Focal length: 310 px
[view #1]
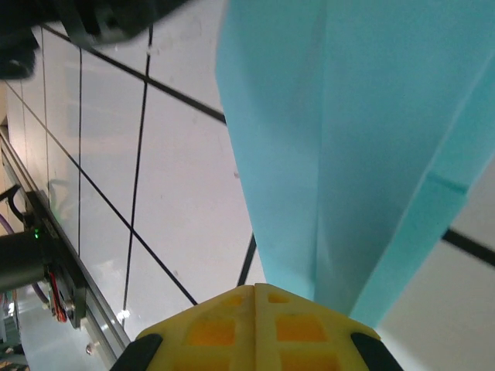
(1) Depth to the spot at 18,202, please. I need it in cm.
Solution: 44.1
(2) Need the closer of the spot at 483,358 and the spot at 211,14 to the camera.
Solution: spot at 483,358
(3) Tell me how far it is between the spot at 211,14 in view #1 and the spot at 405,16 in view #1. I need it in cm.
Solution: 7.8
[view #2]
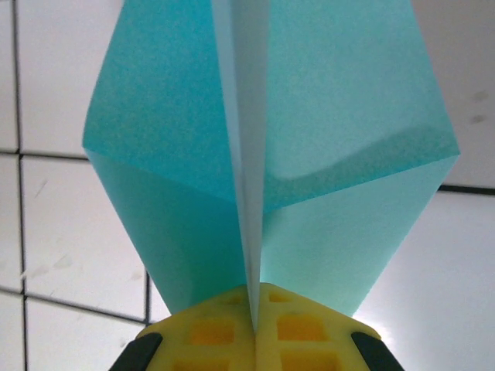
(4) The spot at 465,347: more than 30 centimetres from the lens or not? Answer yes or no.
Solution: No
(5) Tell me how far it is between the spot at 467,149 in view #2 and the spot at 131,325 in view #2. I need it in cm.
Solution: 21.1
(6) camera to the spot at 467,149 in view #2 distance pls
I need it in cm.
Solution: 13.6
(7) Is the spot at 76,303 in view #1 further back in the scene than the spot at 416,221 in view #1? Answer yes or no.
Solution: Yes
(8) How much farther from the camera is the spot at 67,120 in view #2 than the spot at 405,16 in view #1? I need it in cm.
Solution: 11.7
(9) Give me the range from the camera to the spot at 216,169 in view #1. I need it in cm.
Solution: 13.5
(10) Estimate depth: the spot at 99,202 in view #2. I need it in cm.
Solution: 19.1
